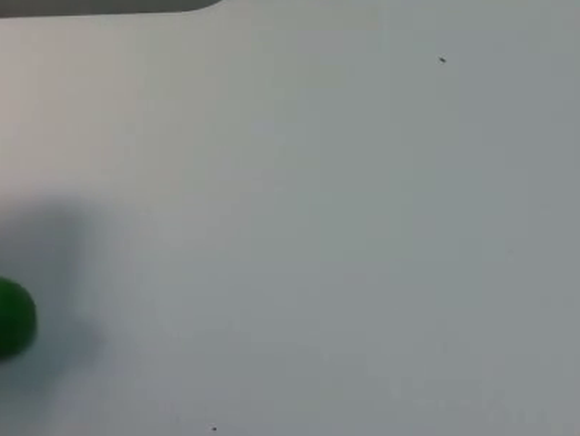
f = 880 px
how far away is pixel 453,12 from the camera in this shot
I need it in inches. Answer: Somewhere near 29.6 in.
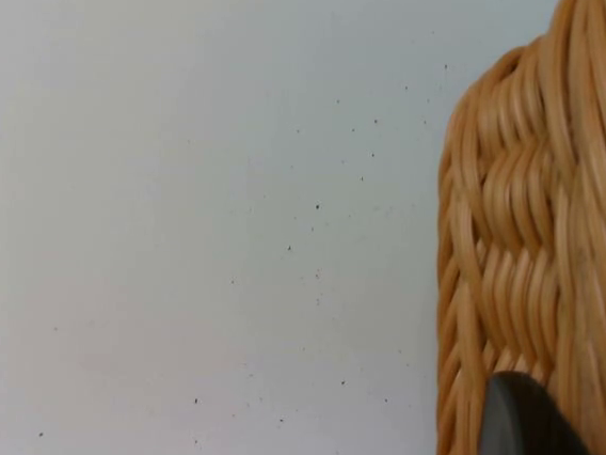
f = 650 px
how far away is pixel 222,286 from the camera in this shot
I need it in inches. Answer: Somewhere near 9.9 in.
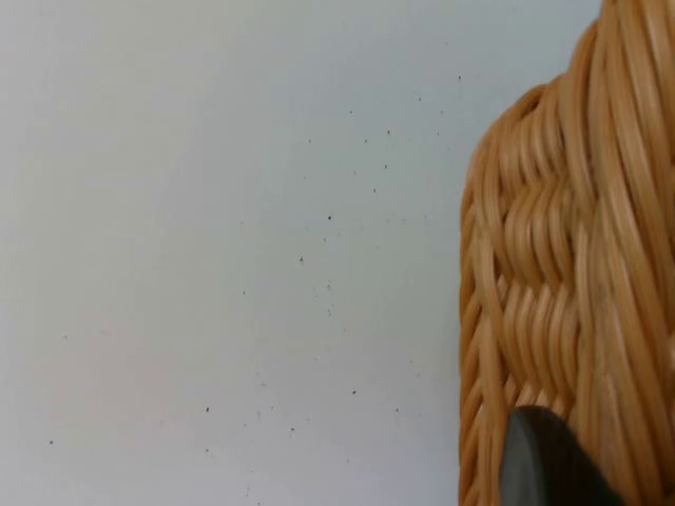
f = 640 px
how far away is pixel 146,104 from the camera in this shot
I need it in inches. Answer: Somewhere near 9.4 in.
